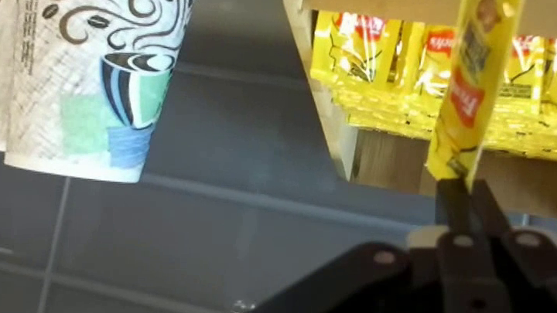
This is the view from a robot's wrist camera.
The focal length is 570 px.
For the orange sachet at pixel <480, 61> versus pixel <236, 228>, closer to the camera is the orange sachet at pixel <480, 61>.
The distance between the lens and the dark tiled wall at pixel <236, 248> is 49.2 cm.
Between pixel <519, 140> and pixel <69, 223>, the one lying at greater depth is pixel <69, 223>.
